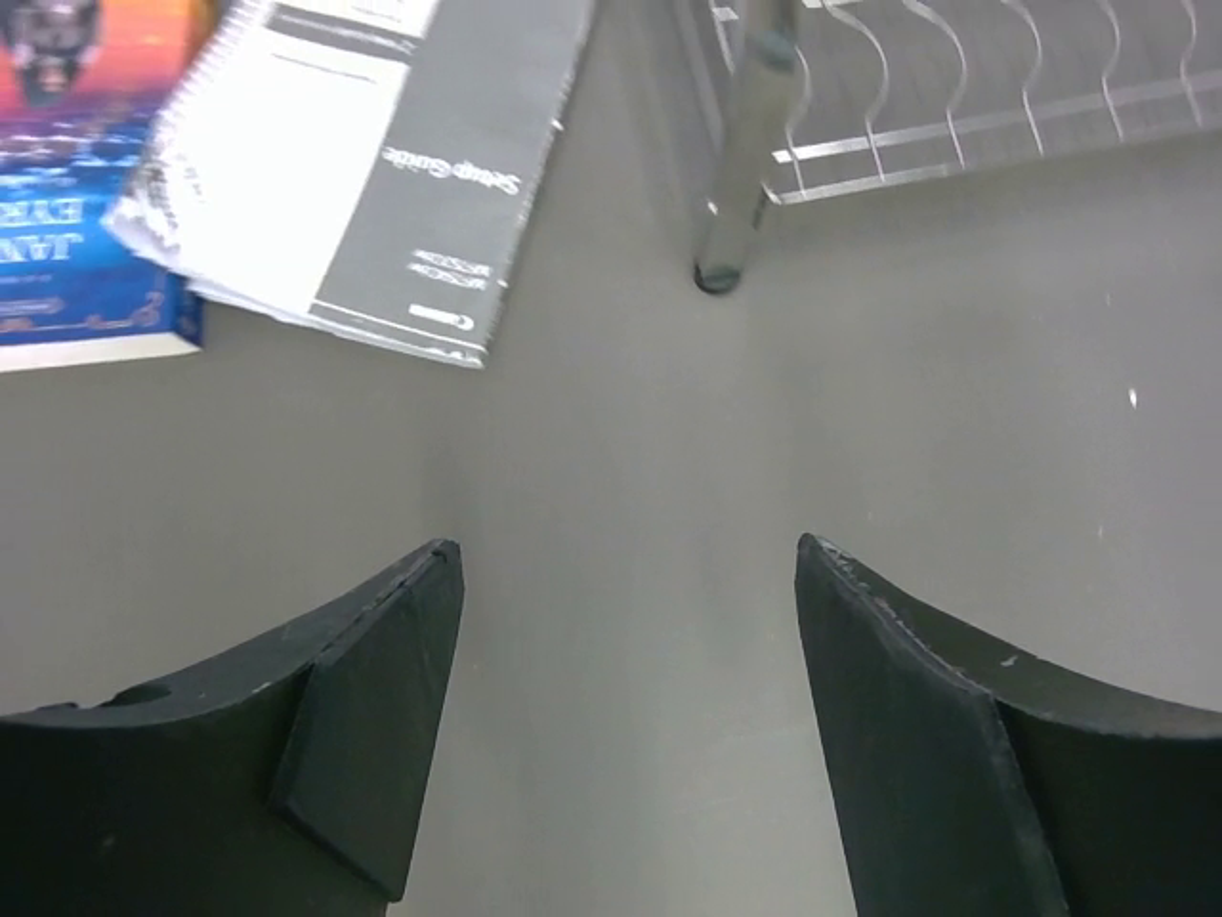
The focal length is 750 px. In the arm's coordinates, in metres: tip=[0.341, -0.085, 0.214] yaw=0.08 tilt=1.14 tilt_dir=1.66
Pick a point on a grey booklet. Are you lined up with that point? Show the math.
Grey booklet: at (382, 153)
Where the gripper would land if lowered straight down: (633, 618)
Error right in the image ~ -0.130 m
Error up in the image ~ 0.233 m
Image right, in the arm's axes = (cos(yaw), sin(yaw)) = (cos(0.08), sin(0.08)) = (0.997, 0.080)
Image up, in the arm's axes = (-sin(yaw), cos(yaw)) = (-0.080, 0.997)
Move = error right * image right + error up * image up = -0.130 * (0.997, 0.080) + 0.233 * (-0.080, 0.997) = (-0.148, 0.222) m
New position = tip + move = (0.341, -0.085) + (-0.148, 0.222) = (0.193, 0.137) m
Distance to move = sqrt((-0.148)**2 + 0.222**2) = 0.267 m
Lined up (within 0.02 m)? 0.267 >= 0.02, so no
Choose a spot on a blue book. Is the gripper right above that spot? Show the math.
Blue book: at (79, 287)
Where the gripper would land if lowered straight down: (633, 618)
Error right in the image ~ -0.265 m
Error up in the image ~ 0.152 m
Image right, in the arm's axes = (cos(yaw), sin(yaw)) = (cos(0.08), sin(0.08)) = (0.997, 0.080)
Image up, in the arm's axes = (-sin(yaw), cos(yaw)) = (-0.080, 0.997)
Move = error right * image right + error up * image up = -0.265 * (0.997, 0.080) + 0.152 * (-0.080, 0.997) = (-0.276, 0.130) m
New position = tip + move = (0.341, -0.085) + (-0.276, 0.130) = (0.065, 0.045) m
Distance to move = sqrt((-0.276)**2 + 0.130**2) = 0.305 m
Lined up (within 0.02 m)? 0.305 >= 0.02, so no
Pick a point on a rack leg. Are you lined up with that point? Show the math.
Rack leg: at (730, 172)
Where the gripper would land if lowered straight down: (633, 618)
Error right in the image ~ 0.038 m
Error up in the image ~ 0.162 m
Image right, in the arm's axes = (cos(yaw), sin(yaw)) = (cos(0.08), sin(0.08)) = (0.997, 0.080)
Image up, in the arm's axes = (-sin(yaw), cos(yaw)) = (-0.080, 0.997)
Move = error right * image right + error up * image up = 0.038 * (0.997, 0.080) + 0.162 * (-0.080, 0.997) = (0.025, 0.165) m
New position = tip + move = (0.341, -0.085) + (0.025, 0.165) = (0.366, 0.080) m
Distance to move = sqrt(0.025**2 + 0.165**2) = 0.167 m
Lined up (within 0.02 m)? 0.167 >= 0.02, so no
